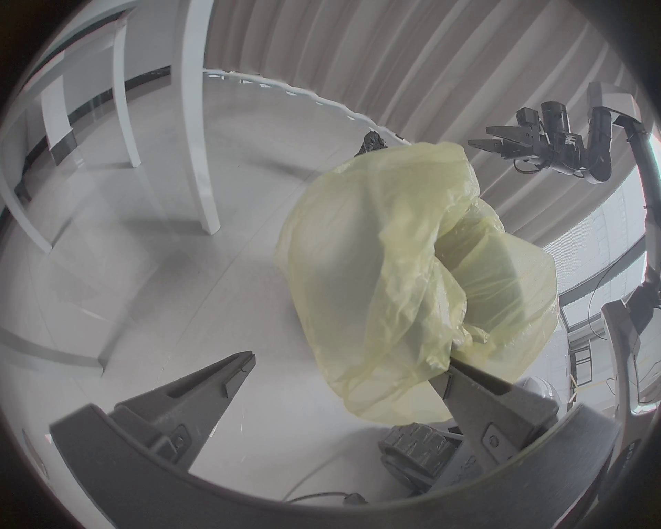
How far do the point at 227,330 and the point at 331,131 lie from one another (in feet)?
2.770

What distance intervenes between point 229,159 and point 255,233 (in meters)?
0.269

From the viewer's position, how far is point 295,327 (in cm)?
28.9

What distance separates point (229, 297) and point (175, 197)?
0.274 metres

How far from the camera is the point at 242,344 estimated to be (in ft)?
0.812

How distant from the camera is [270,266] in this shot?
0.323 m

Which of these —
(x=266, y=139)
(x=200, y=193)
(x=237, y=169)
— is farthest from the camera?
(x=266, y=139)

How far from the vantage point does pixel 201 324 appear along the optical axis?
235 mm

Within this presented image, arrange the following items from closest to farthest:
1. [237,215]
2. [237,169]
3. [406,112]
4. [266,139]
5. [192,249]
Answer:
[192,249] < [237,215] < [237,169] < [266,139] < [406,112]

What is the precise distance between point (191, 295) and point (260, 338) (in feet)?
0.450

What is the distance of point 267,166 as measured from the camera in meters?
0.444

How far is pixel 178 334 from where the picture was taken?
214 mm

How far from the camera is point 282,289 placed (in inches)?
12.27

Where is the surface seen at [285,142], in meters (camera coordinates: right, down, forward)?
(-0.155, -0.423, 0.531)

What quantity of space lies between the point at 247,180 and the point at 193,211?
153mm

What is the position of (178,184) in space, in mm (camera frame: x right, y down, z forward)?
(-362, -193, 322)

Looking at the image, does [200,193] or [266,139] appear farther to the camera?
[266,139]

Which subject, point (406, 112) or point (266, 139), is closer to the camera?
point (266, 139)

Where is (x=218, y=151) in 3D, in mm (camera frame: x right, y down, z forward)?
(-324, -328, 410)

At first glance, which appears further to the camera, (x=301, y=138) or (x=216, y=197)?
(x=301, y=138)

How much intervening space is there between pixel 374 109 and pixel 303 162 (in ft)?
2.680

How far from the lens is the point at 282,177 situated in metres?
0.442

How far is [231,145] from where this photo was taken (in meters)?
0.437
